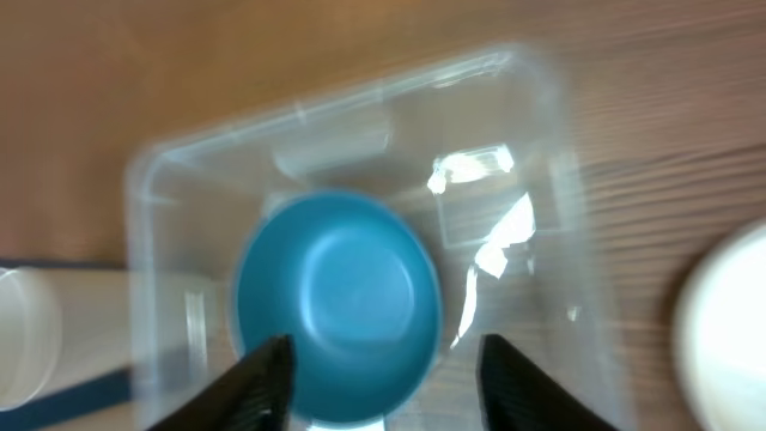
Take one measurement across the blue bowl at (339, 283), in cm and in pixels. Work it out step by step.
True size ≈ 17.2 cm
Opposite edges: (267, 222), (413, 392)
Size in pixels = sqrt((413 - 267)^2 + (392 - 222)^2) = 224 px
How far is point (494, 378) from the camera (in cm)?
8.0
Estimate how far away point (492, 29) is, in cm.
34.2
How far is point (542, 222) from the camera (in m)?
0.310
